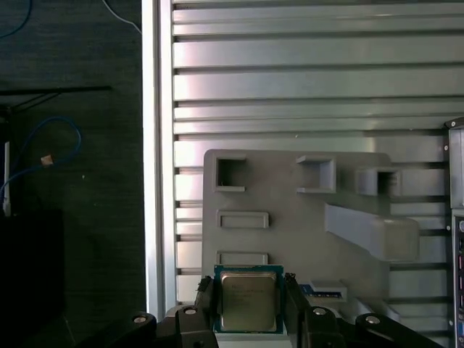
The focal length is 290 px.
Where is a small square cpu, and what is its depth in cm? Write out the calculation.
Pixel: (251, 290)
Edges: (249, 267), (249, 332)
Size in the image = 332 - 267 = 65 px
True size: about 3.3 cm
Distance = focal length * true size / size in the image = 290 * 3.3 / 65 = 14.7 cm
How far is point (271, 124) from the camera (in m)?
0.34
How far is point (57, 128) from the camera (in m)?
1.21
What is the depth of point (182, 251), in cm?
34.1
